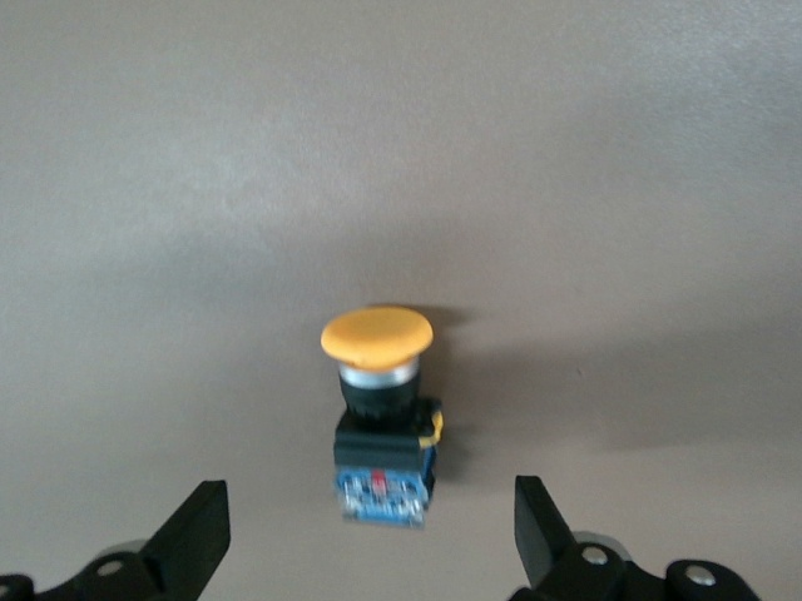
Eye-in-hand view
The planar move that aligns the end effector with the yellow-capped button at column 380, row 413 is 0.2cm right and 2.4cm up.
